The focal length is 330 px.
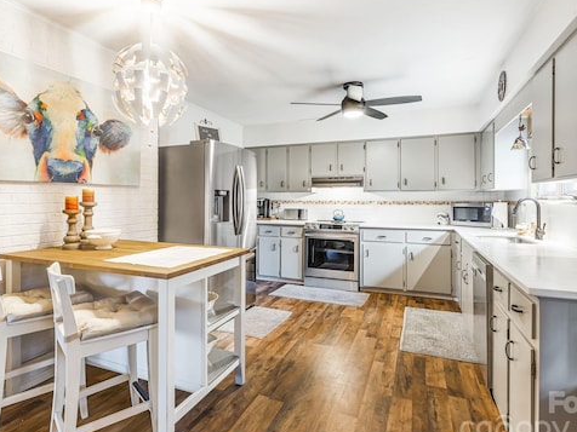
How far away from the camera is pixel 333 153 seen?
16.5 ft

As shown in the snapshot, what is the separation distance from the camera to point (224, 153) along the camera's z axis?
11.2 feet

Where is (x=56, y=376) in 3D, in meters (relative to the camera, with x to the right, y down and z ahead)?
(-1.12, 0.78, 1.61)

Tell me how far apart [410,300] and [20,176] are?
4.07 meters

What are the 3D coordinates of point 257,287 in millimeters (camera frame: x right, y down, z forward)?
(-440, 1011, 4711)

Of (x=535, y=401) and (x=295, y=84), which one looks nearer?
(x=535, y=401)

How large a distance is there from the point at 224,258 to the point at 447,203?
3828 millimetres

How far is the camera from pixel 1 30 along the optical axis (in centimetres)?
202

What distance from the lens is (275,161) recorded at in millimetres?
5405

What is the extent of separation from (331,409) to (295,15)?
2560mm

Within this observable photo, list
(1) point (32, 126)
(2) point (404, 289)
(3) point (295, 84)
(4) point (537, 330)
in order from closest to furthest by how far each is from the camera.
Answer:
1. (4) point (537, 330)
2. (1) point (32, 126)
3. (3) point (295, 84)
4. (2) point (404, 289)

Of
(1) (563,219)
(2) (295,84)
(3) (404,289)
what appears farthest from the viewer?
(3) (404,289)

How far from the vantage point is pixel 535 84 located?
7.41 ft

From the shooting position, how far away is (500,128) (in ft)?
11.1

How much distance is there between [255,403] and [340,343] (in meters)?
1.09

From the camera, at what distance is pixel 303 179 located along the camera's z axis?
522 centimetres

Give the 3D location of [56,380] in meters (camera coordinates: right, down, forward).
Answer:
(-1.13, 0.80, 1.62)

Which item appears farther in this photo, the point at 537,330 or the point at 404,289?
the point at 404,289

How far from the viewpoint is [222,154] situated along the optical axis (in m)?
3.36

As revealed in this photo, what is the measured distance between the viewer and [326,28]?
2378 mm

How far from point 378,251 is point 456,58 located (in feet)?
7.97

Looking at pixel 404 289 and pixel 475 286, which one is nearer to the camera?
pixel 475 286

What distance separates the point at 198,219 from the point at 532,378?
2.71m
